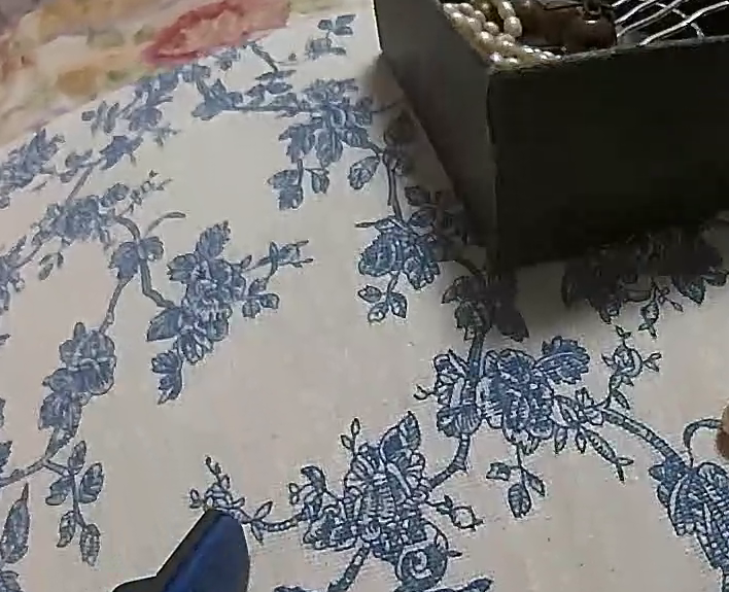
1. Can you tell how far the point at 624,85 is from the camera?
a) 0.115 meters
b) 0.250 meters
a
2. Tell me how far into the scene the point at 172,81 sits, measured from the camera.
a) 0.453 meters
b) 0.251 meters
b
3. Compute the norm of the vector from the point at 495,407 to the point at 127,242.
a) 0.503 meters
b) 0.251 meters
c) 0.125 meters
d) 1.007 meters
c
